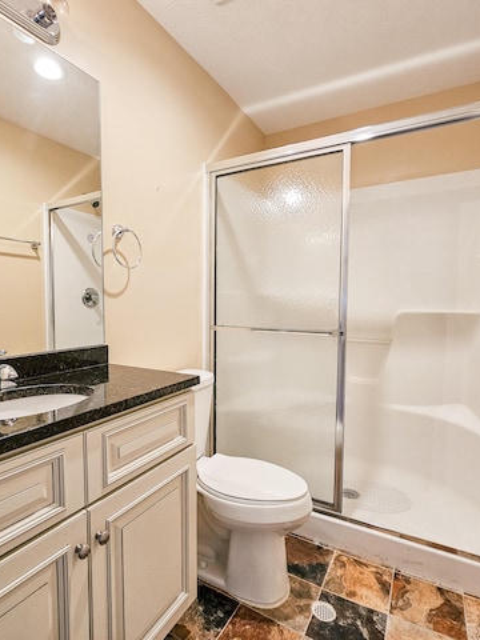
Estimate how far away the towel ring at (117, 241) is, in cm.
153.7
